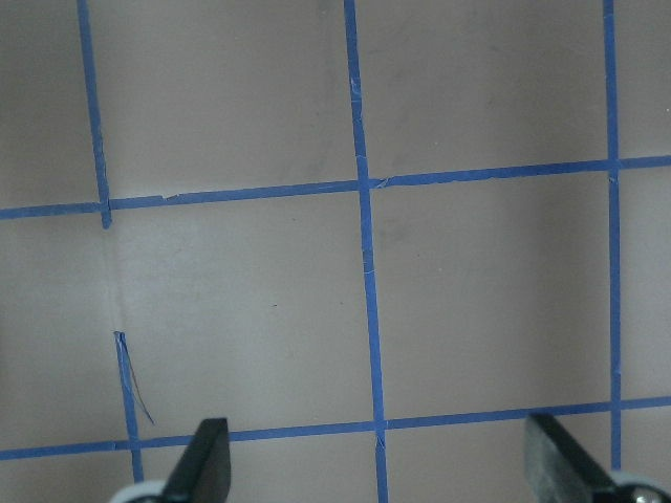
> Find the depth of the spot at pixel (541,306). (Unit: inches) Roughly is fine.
19 inches
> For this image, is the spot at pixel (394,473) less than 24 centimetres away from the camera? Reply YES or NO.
NO
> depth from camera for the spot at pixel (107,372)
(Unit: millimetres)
481 millimetres
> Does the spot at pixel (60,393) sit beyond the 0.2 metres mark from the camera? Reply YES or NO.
YES
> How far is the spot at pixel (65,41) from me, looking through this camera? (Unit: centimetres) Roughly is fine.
44 centimetres
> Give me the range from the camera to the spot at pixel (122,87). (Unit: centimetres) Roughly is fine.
45 centimetres
